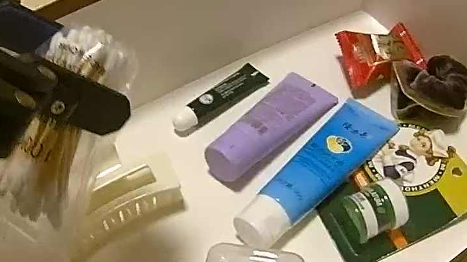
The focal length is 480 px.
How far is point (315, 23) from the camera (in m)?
0.409
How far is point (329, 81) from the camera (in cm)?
37.8
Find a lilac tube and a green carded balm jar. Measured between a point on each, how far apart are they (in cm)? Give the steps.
Lilac tube: pixel (271, 128), depth ~ 32.7 cm
Green carded balm jar: pixel (400, 202), depth ~ 28.0 cm
Difference across the image ~ 8.9 cm
Depth difference = 32.7 - 28.0 = 4.7 cm
Total distance = sqrt(difference across the image**2 + depth difference**2) = sqrt(8.9**2 + 4.7**2) = 10.1 cm
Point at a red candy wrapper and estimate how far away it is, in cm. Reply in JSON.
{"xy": [378, 53], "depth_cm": 35.6}
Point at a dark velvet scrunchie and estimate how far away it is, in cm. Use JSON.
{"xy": [436, 89], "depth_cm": 32.2}
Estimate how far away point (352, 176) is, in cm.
32.6
